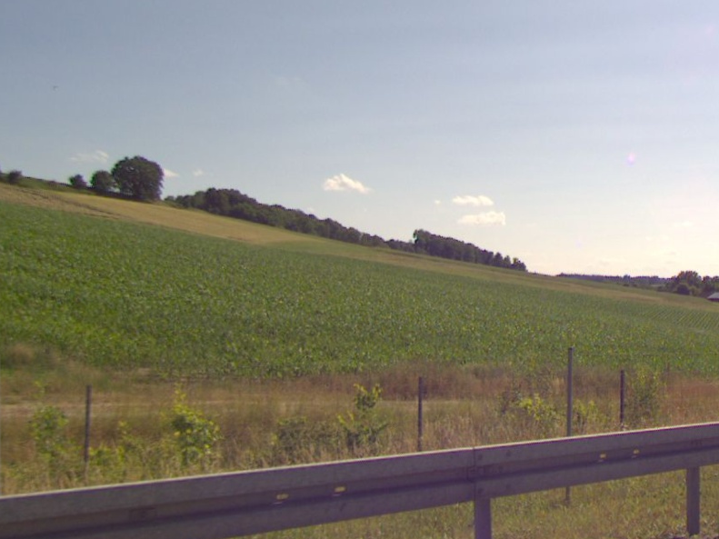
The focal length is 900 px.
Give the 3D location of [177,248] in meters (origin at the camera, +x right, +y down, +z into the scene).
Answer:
(-15.07, -1.56, 81.48)

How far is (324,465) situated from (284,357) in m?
26.7

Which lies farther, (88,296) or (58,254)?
(58,254)

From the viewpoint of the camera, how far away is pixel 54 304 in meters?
45.3

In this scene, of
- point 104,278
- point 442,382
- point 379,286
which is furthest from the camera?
point 379,286

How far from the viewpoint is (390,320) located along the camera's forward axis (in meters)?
55.1

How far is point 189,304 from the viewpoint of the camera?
50080 mm

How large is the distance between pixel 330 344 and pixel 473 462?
1256 inches

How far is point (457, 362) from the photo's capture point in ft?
135

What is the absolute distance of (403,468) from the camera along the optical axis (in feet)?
33.7

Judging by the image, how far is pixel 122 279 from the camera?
188 ft

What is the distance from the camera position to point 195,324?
4161 cm

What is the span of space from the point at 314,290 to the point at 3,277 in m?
22.0

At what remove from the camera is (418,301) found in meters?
70.0

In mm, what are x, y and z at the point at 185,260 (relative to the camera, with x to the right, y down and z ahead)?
(-13176, -540, 74455)

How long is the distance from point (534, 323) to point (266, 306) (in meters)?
22.3

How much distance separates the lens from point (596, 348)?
55.1 m

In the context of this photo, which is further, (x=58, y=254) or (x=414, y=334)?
(x=58, y=254)

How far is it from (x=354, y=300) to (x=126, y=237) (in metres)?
29.0

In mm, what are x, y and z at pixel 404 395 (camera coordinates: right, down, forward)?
(1684, 4349, 32179)

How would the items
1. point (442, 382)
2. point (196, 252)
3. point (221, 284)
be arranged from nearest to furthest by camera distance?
point (442, 382), point (221, 284), point (196, 252)

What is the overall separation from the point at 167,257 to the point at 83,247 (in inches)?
234

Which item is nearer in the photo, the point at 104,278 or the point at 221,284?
the point at 104,278
